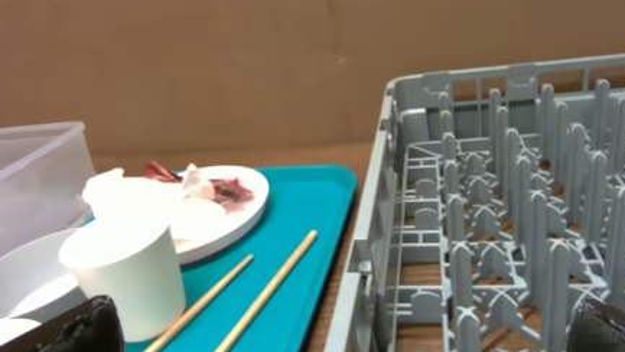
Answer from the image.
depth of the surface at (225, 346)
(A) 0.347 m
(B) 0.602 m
(A)
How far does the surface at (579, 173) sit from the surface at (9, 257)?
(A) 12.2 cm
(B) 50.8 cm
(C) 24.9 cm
(B)
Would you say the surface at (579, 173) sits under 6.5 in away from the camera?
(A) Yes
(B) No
(B)
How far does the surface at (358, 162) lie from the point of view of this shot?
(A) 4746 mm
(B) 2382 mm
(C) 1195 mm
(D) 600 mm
(D)
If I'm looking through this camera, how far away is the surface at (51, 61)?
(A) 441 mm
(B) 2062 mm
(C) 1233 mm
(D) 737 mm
(D)
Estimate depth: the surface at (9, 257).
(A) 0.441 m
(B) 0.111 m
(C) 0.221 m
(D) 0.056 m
(A)
